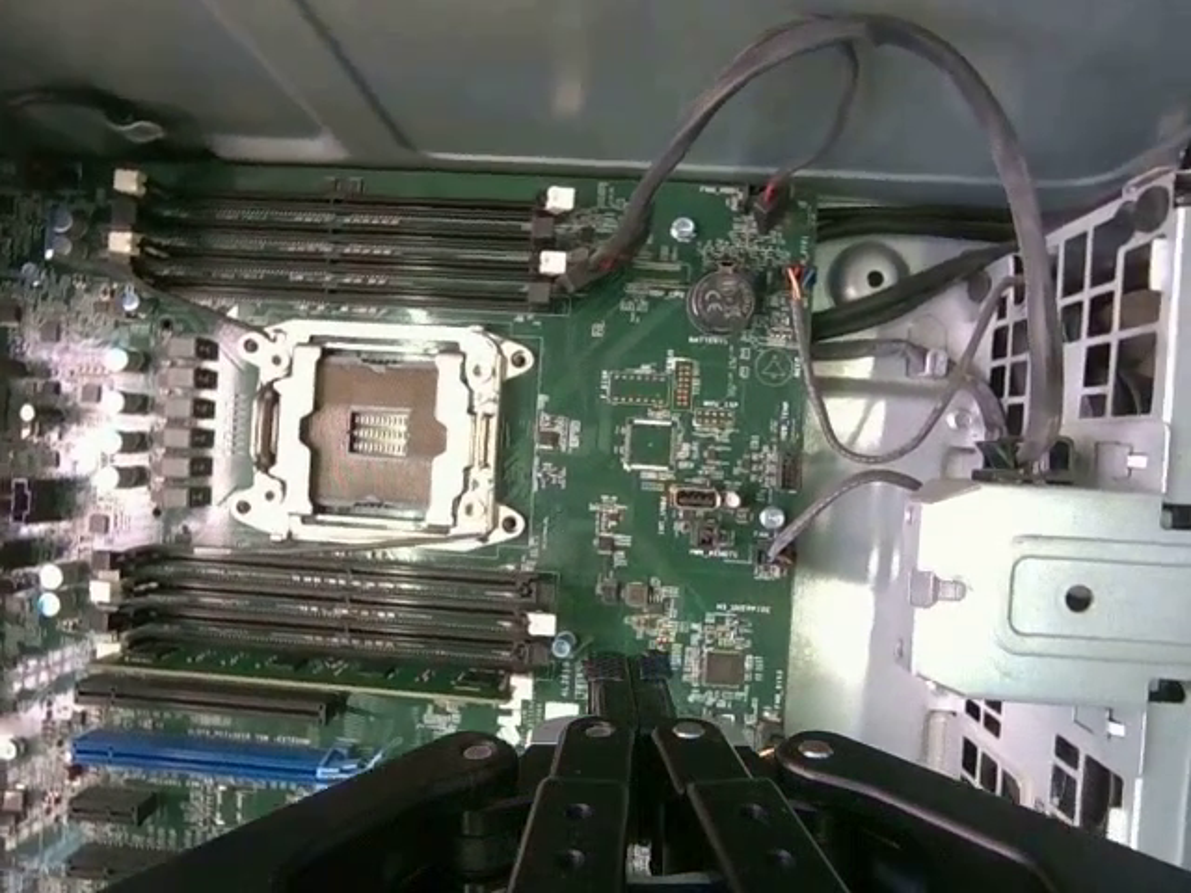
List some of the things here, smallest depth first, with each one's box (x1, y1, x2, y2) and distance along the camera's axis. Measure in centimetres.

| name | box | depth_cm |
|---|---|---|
| gray cable | [767, 45, 860, 190] | 18.6 |
| gray cable | [791, 277, 1020, 465] | 22.8 |
| gray cable | [811, 339, 1007, 439] | 23.9 |
| green motherboard | [0, 164, 815, 889] | 24.9 |
| black RAM slot | [143, 229, 532, 272] | 24.9 |
| black RAM slot | [76, 673, 344, 724] | 25.0 |
| blue expansion slot | [73, 729, 363, 785] | 25.1 |
| black RAM slot | [127, 554, 555, 610] | 25.2 |
| silver CPU socket | [231, 320, 534, 551] | 25.2 |
| black RAM slot | [153, 190, 534, 214] | 25.2 |
| black expansion slot | [69, 785, 160, 826] | 25.3 |
| black RAM slot | [127, 621, 549, 672] | 25.5 |
| black RAM slot | [121, 590, 529, 642] | 25.5 |
| black expansion slot | [65, 843, 173, 884] | 25.5 |
| black RAM slot | [167, 283, 527, 313] | 25.5 |
| gray cable | [50, 255, 268, 339] | 25.7 |

